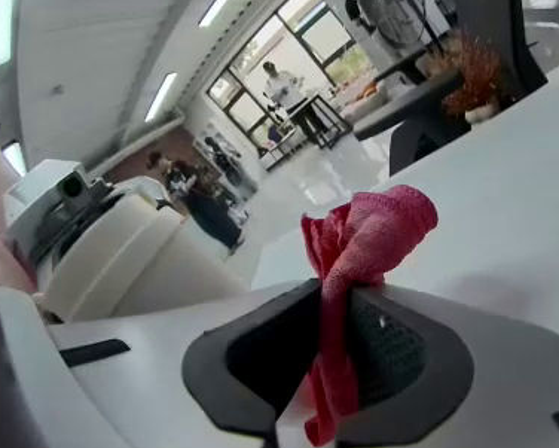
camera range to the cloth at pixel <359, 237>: 10 centimeters
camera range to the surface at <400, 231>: 9 centimeters
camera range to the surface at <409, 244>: 9 centimeters
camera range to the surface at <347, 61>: 337 centimeters
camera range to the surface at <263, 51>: 375 centimeters
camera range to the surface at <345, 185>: 210 centimeters
